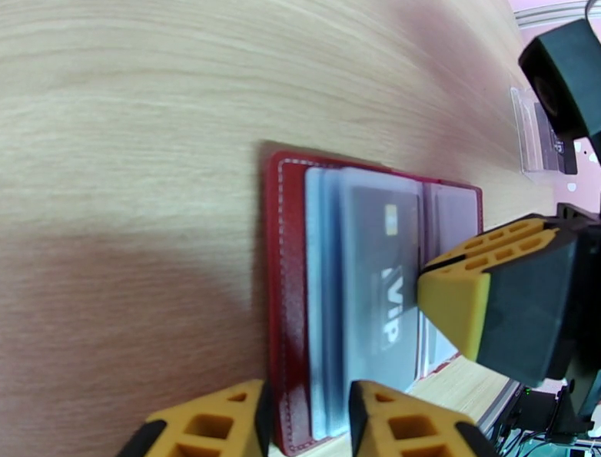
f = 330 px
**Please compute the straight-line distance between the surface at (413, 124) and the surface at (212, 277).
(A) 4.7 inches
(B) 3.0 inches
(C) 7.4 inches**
A

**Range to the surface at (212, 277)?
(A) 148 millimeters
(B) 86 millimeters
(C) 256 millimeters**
B

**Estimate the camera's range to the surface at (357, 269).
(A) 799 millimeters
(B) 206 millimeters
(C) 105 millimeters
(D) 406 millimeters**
C

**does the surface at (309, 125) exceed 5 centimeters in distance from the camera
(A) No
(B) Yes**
B

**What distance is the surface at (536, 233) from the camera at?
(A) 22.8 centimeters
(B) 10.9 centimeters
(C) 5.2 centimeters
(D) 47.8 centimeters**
B

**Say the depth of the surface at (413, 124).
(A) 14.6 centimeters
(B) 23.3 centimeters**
A

